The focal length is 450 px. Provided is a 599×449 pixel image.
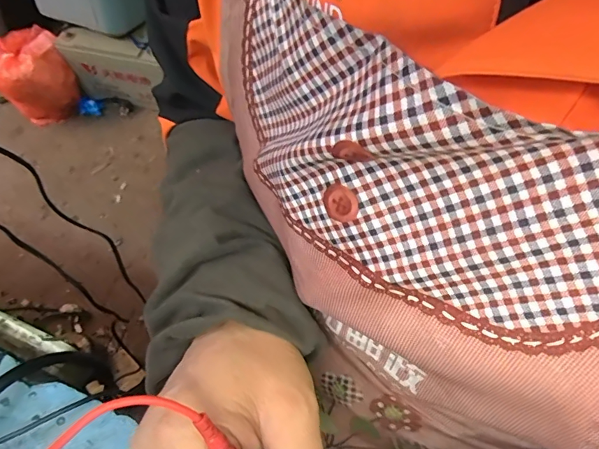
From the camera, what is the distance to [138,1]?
4.588 ft

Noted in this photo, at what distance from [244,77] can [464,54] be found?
5.26 inches

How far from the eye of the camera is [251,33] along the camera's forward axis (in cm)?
22.3

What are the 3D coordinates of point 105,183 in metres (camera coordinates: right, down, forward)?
(-0.582, -0.122, 1.381)

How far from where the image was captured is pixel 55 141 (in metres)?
1.453

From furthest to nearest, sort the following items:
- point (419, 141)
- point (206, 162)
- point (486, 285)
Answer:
point (206, 162) > point (486, 285) > point (419, 141)

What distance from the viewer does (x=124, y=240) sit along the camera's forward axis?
1.296 m

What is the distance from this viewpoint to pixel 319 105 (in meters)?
0.191

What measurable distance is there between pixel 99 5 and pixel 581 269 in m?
1.499

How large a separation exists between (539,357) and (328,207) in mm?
100

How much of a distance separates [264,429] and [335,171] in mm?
122

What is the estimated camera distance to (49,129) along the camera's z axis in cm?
147.8

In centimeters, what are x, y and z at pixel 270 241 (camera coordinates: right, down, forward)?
(-1.8, 1.1, 27.8)

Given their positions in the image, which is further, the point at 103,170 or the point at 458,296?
the point at 103,170

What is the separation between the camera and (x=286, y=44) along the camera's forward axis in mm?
188

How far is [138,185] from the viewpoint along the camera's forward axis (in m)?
1.373

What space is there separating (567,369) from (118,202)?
1323 mm

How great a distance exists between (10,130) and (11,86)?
248mm

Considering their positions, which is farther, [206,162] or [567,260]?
[206,162]

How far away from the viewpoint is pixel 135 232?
4.294 feet

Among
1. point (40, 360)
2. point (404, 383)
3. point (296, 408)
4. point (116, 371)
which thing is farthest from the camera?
point (116, 371)

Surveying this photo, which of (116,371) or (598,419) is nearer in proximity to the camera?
(598,419)

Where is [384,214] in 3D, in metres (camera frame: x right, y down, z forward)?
(0.034, -0.004, 0.178)
